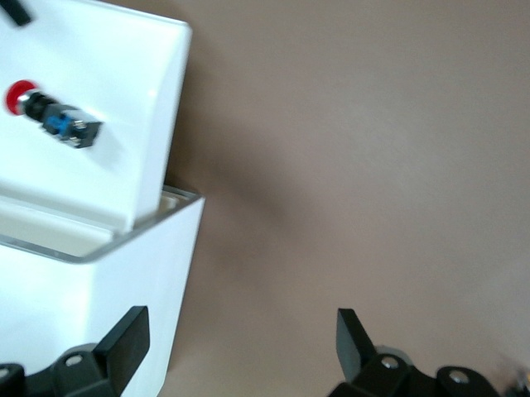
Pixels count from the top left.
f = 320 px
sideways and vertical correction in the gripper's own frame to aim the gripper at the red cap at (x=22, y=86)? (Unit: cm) 23.1 cm left; 15.4 cm up
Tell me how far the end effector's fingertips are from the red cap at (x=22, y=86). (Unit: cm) around 32.8 cm
